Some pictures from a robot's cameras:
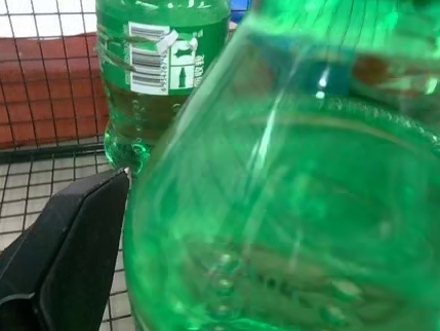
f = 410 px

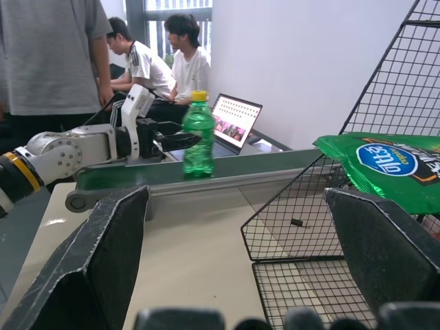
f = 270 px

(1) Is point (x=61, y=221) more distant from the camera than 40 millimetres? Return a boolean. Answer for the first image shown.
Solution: True
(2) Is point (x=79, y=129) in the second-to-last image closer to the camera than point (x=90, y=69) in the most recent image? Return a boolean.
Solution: True
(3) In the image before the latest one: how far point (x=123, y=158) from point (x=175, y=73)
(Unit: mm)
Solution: 58 millimetres
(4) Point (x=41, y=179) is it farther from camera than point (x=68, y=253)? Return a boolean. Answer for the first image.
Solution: True
